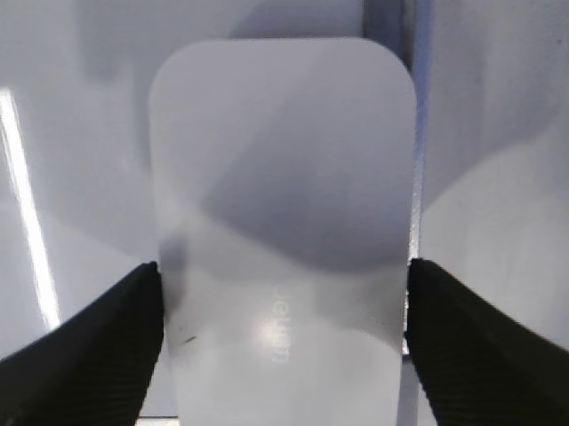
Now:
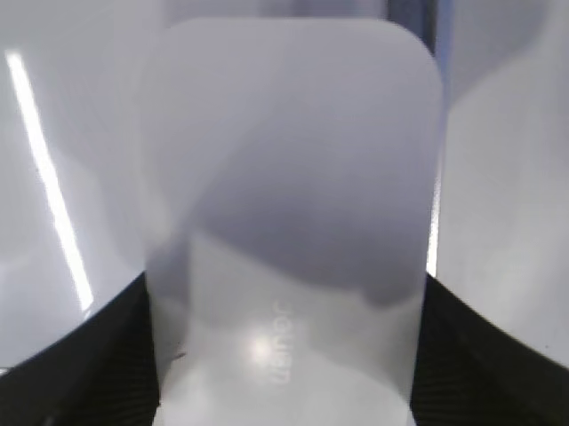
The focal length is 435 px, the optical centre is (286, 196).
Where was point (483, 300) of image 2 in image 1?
hidden
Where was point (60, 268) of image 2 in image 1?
out of view
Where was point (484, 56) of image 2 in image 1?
[462, 62]
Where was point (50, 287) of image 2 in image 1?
out of view
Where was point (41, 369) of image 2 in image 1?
on the gripper
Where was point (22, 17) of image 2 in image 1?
out of view
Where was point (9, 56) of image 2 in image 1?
out of view
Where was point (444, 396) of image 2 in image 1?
on the gripper
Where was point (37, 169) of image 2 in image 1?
out of view
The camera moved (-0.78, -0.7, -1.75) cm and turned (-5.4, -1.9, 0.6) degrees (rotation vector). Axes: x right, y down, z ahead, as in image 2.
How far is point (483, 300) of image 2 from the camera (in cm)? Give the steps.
Match in image 1: hidden, so can't triangulate
Estimated depth: about 18.1 cm
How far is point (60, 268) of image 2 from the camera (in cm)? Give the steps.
Match in image 1: out of view, so can't triangulate
Estimated depth: about 18.4 cm
